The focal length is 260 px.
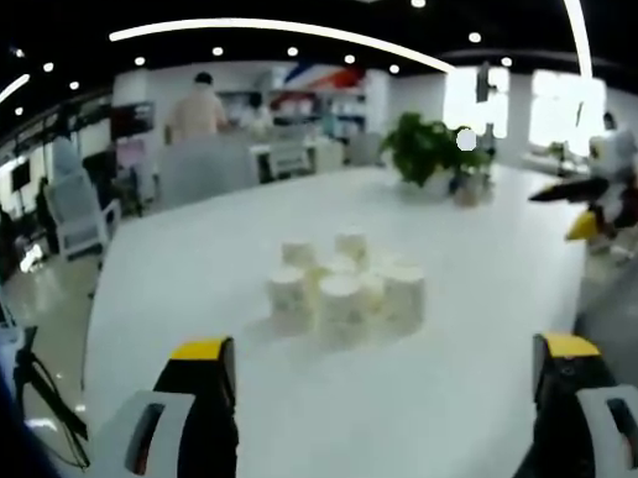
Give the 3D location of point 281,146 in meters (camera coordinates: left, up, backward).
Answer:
(0.468, 1.053, -2.912)

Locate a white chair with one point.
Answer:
[79, 213]

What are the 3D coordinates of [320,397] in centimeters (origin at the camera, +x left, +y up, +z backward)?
(0.7, -17.5, -25.7)

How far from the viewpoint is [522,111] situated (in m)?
3.62

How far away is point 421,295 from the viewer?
0.32 meters

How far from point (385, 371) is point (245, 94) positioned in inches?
216.34

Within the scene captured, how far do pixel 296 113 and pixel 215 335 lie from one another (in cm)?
555.9

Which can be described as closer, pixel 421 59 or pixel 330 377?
pixel 330 377

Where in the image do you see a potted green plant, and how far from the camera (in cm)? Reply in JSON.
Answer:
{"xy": [430, 151], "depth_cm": 73.1}

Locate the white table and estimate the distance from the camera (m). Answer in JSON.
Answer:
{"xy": [449, 404], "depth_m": 0.218}

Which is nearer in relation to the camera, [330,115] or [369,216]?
[369,216]

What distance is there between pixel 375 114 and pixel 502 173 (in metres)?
5.37

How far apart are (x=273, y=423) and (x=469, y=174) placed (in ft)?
2.86

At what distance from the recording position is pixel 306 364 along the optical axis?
0.30 metres

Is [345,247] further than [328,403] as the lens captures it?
Yes

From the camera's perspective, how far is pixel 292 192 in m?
1.05

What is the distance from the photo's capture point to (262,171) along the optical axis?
9.683ft

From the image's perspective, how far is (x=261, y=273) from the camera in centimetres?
50.4

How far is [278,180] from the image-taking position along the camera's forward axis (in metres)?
2.98

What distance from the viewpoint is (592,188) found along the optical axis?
0.21 meters
